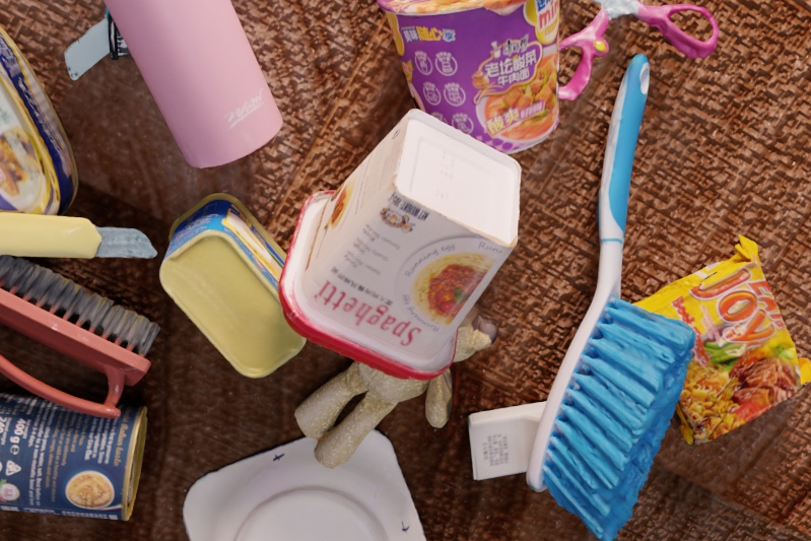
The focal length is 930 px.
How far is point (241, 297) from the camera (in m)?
0.564
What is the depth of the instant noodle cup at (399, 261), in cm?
54.5
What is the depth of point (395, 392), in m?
0.606
